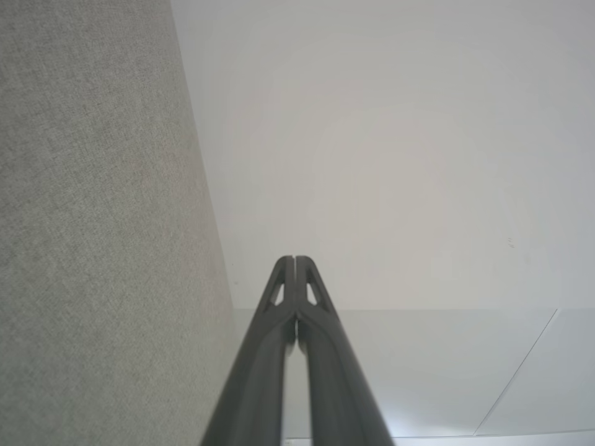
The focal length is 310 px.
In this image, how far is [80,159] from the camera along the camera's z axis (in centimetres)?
17.5

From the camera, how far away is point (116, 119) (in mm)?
207

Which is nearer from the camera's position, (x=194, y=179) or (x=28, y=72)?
(x=28, y=72)

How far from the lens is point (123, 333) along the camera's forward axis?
21.2 cm

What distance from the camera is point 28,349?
14.5 cm

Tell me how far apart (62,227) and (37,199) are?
0.067 ft

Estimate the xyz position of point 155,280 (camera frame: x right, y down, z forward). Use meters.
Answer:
(-0.117, 0.047, 0.251)

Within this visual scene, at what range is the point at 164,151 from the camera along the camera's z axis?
27.2 centimetres

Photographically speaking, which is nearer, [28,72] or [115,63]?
[28,72]

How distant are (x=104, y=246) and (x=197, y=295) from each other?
0.157m

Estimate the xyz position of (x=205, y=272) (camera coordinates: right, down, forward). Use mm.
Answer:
(-110, 58, 365)

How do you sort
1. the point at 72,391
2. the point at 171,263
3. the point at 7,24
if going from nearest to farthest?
the point at 7,24, the point at 72,391, the point at 171,263

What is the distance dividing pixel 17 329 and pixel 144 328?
0.103 metres

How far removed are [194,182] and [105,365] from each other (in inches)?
7.82

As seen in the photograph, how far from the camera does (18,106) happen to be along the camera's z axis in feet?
0.449

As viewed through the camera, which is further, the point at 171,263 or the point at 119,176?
the point at 171,263

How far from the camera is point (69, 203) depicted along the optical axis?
0.167 metres

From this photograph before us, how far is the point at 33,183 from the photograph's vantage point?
0.146 metres

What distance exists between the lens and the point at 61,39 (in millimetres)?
159

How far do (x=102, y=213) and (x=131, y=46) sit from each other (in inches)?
5.22

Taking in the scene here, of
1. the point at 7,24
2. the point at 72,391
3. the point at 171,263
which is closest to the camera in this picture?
the point at 7,24

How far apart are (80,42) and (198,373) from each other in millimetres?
323

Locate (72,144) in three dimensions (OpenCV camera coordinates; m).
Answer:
(-0.128, -0.045, 0.169)
